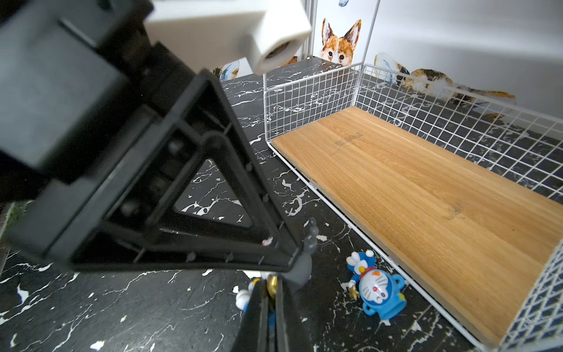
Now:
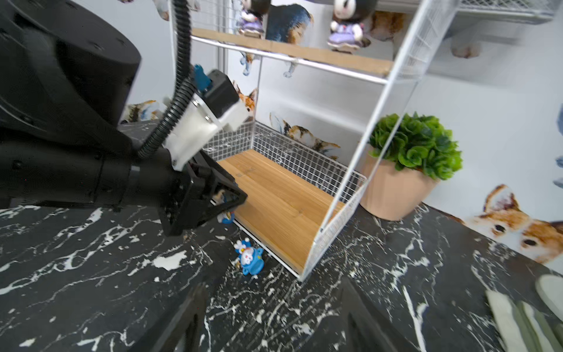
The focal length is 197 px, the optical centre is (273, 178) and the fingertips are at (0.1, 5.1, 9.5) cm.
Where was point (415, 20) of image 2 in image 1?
out of view
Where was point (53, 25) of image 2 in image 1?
out of view
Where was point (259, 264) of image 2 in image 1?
[400, 307]
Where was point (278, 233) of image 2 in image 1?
[426, 249]
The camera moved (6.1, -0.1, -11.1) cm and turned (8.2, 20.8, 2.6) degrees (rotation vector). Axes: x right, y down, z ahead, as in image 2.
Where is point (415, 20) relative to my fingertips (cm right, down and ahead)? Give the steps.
In image 1: out of view, so can't triangulate
Estimated depth ~ 12.3 cm
Right of the camera ~ 8.9 cm
Down from the camera ~ -9.2 cm
From the fingertips = (right, down, depth) - fingertips = (8.9, -9.2, 12.3) - (0.1, 5.1, 9.5) = (8.8, -14.3, 2.8) cm
If I closed now, would that point be between the fingertips? no
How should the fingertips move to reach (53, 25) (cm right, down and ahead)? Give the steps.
In image 1: out of view, so can't triangulate
Estimated depth ~ 8.8 cm
Right of the camera ~ -9.9 cm
Down from the camera ~ -6.4 cm
From the fingertips = (right, down, depth) - fingertips = (-9.9, -6.4, 8.8) - (0.1, 5.1, 9.5) = (-10.0, -11.5, -0.7) cm
If I closed now, would that point be between the fingertips? no
